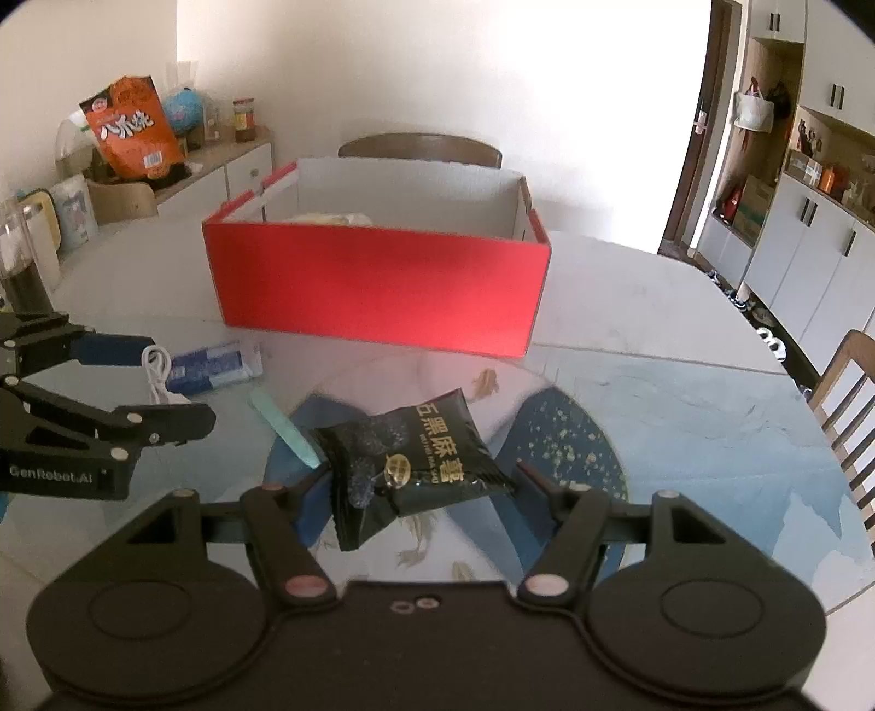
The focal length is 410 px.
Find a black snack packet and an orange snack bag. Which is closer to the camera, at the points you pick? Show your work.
Black snack packet: at (411, 460), depth ≈ 12.9 cm
Orange snack bag: at (126, 117), depth ≈ 47.5 cm
Comparison: 12.9 < 47.5
Answer: black snack packet
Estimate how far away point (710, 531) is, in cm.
6.5
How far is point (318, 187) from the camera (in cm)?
45.2
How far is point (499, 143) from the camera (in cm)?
104.5
